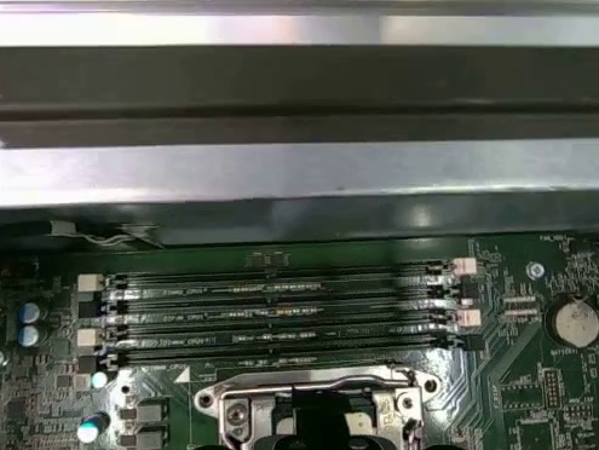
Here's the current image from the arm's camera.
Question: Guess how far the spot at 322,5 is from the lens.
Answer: 25.4 centimeters.

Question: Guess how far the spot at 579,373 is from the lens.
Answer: 21.4 centimeters.

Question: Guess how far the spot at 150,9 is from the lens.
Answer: 24.2 centimeters.

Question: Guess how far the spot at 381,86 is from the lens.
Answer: 5.8 centimeters.

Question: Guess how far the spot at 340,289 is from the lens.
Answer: 20.6 centimeters.

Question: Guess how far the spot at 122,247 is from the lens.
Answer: 19.4 centimeters.

